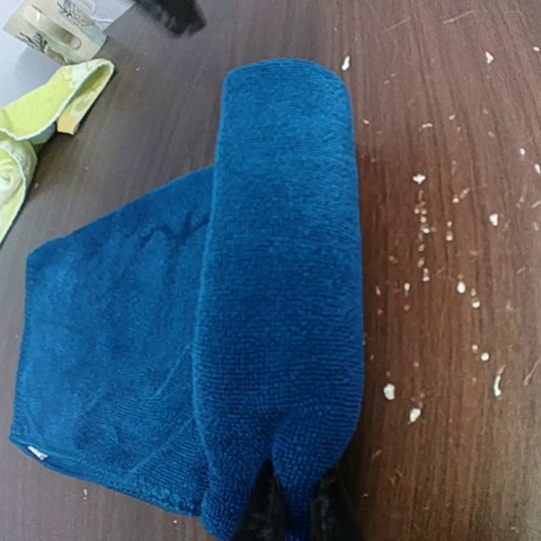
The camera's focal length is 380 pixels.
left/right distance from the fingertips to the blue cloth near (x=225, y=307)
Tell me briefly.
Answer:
Approximately 1.7 cm to the left.
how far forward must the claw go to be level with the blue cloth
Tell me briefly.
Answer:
About 1.4 cm.
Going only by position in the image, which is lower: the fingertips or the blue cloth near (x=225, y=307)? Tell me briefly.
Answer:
In the image, the fingertips appear lower than the blue cloth near (x=225, y=307).
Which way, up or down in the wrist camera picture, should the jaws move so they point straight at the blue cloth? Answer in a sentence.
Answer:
Go up.
